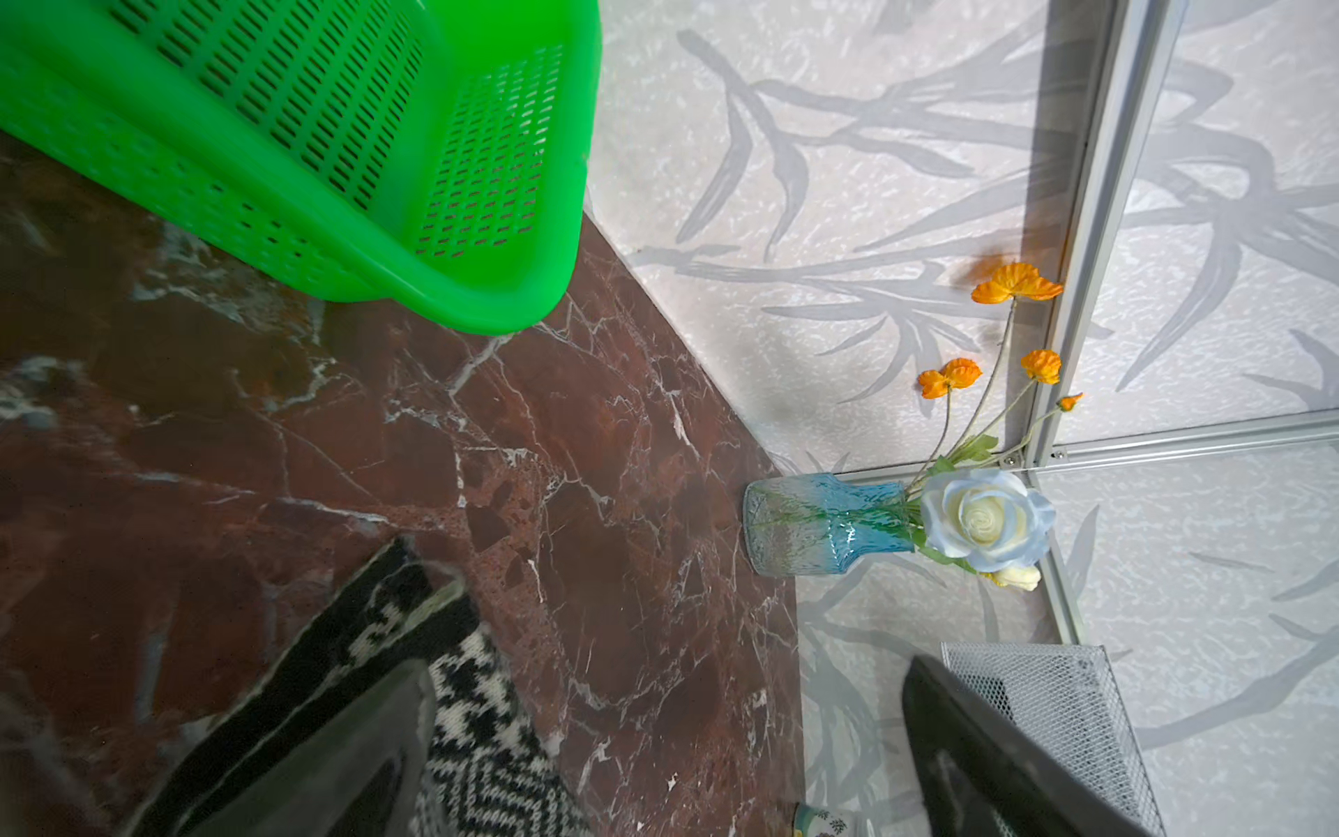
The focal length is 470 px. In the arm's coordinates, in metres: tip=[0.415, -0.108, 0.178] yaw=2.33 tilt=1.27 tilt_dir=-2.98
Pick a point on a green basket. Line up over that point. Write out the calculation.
Green basket: pixel (365, 141)
Spot straight below the gripper: (264, 669)
Gap right in the picture ~ -0.031 m (measured in the arm's xy plane; from this camera angle, the point appears right of the landing spot)
Gap up in the picture ~ 0.217 m
Picture right, in the arm's axes = (cos(yaw), sin(yaw)) = (cos(2.33), sin(2.33)) = (-0.688, 0.725)
Picture up, in the arm's axes = (-sin(yaw), cos(yaw)) = (-0.725, -0.688)
Move = gap right * picture right + gap up * picture up = -0.031 * (-0.688, 0.725) + 0.217 * (-0.725, -0.688) = (-0.136, -0.172) m
Target = tip + move = (0.415, -0.108) + (-0.136, -0.172) = (0.279, -0.280) m
Length of the move = sqrt((-0.136)**2 + (-0.172)**2) = 0.219 m
Lined up before moving (within 0.02 m)? 0.219 >= 0.02, so no
